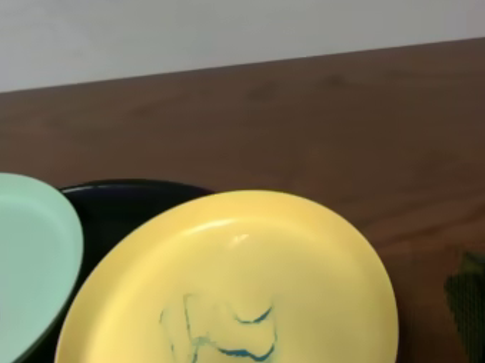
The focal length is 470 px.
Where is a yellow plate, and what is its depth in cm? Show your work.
Pixel: (238, 300)
Opposite edges: (82, 290), (391, 290)
Size in pixels = 391 - 82 = 309 px
True size ≈ 17.8 cm
Distance = focal length × true size / size in pixels = 470 × 17.8 / 309 = 27.1 cm
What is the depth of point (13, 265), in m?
0.323
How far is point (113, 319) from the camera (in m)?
0.277
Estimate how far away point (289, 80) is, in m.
0.556
